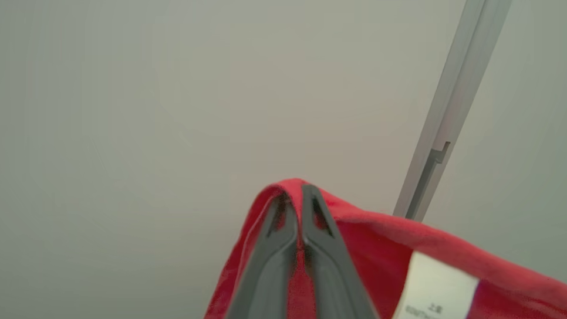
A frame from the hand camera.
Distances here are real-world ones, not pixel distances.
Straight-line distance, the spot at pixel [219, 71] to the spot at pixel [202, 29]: 0.044 m.
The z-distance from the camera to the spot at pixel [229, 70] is 0.324 m.
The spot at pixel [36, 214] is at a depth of 0.343 m.
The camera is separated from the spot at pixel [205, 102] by 0.331 m.
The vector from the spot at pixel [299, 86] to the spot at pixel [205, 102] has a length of 0.109 m.
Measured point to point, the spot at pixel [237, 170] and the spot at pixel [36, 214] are 0.235 m apart.
